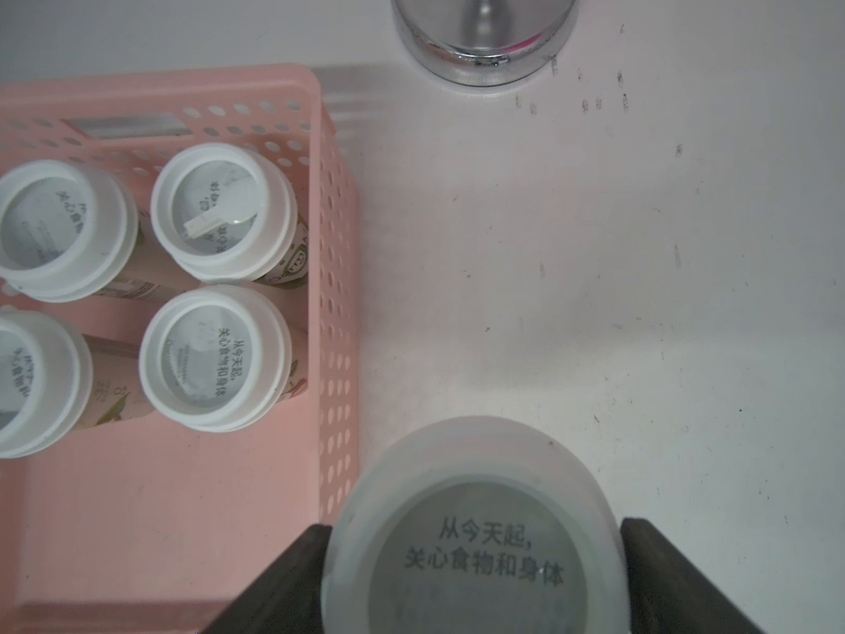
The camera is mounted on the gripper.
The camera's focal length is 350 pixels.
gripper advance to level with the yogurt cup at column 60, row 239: 5.1 inches
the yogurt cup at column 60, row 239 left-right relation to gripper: left
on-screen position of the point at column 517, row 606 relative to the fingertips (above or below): below
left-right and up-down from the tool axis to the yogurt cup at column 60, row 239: 8.6 inches to the left and 1.7 inches up
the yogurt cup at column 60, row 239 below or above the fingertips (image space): above
